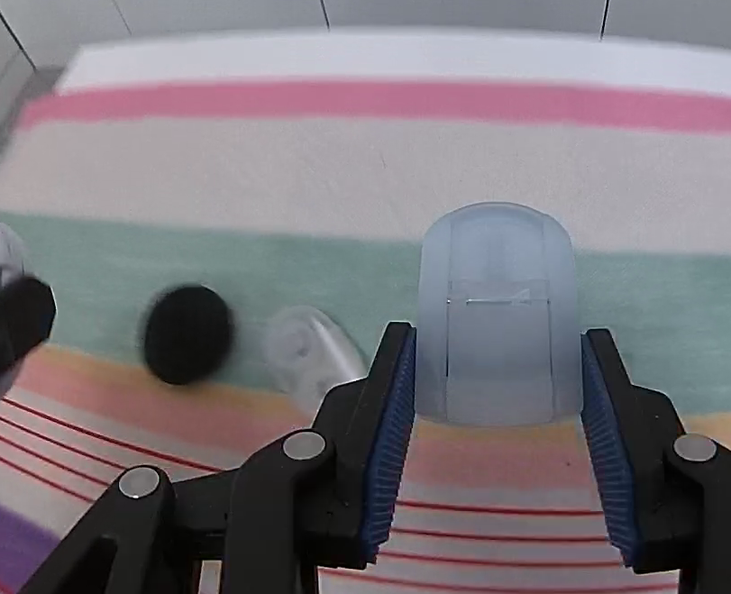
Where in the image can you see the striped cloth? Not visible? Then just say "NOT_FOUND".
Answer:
(400, 164)
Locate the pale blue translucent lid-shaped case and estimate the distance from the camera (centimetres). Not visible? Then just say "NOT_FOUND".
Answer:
(499, 322), 13.3 centimeters
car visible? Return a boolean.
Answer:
False
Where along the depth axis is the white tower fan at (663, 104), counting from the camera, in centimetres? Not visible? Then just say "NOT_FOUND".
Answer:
NOT_FOUND
